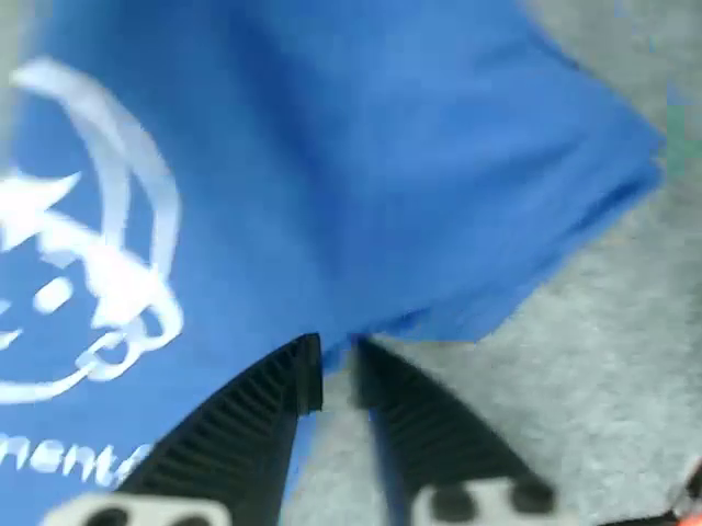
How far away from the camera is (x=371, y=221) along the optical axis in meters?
0.192

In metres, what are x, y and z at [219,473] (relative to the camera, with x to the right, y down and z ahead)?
(-0.022, 0.036, 0.086)

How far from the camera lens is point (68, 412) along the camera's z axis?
0.736ft

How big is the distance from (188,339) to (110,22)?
124mm

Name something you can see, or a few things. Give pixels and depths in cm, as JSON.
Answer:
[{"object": "blue shirt", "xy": [330, 164], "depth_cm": 18.6}]

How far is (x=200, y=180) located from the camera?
190 millimetres

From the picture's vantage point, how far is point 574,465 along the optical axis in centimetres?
22.2

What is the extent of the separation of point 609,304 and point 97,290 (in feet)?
0.680

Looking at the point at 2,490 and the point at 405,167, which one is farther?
the point at 2,490

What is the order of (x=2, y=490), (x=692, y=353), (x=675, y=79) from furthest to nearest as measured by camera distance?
(x=2, y=490) → (x=692, y=353) → (x=675, y=79)

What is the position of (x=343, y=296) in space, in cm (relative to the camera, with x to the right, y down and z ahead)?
(-0.2, 1.3, 20.2)

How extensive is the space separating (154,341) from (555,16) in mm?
197

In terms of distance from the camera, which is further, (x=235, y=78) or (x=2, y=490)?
(x=2, y=490)

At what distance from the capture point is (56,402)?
0.730ft

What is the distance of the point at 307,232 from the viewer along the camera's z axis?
195 millimetres

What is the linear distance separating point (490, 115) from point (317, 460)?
0.543 ft

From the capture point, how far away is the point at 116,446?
23.1cm

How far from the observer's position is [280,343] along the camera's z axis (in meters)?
0.210
